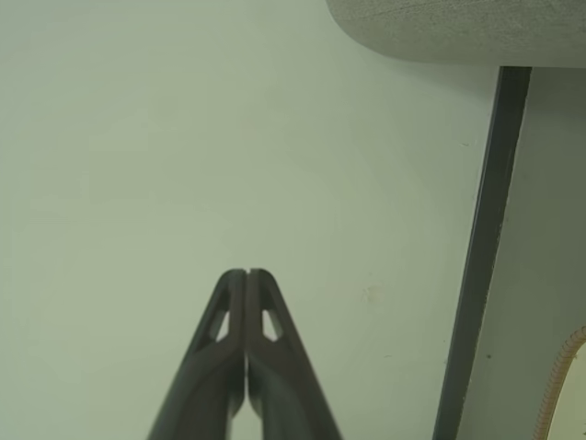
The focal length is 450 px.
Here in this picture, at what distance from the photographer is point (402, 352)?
78.4cm

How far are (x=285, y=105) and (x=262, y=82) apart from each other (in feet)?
0.133

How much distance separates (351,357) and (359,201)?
0.282m

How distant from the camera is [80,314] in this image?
0.628m

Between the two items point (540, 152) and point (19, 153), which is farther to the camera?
point (540, 152)

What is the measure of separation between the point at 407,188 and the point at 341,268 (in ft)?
0.499

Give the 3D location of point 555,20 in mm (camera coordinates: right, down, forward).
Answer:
(120, -91, 221)

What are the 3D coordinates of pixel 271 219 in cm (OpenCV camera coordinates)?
(-3.1, -0.2, 64.9)

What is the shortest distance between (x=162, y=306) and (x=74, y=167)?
0.757 feet

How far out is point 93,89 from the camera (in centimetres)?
53.7

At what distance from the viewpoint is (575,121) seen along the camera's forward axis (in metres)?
0.591

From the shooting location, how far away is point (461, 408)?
854 mm

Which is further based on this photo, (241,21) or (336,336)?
(336,336)

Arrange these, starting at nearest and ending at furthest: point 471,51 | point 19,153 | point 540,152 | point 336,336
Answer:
1. point 471,51
2. point 19,153
3. point 540,152
4. point 336,336

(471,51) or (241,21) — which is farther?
(241,21)

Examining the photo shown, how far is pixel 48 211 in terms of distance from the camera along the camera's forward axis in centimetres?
56.9

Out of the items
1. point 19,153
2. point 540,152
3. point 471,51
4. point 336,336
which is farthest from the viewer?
point 336,336

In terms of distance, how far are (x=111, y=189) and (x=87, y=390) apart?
33.1cm

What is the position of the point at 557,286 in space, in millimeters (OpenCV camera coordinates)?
(360, 91, 629)

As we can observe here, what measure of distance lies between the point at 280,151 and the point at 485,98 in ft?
0.953

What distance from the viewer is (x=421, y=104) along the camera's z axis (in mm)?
634

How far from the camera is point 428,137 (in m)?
0.654

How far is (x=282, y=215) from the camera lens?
65.0 cm
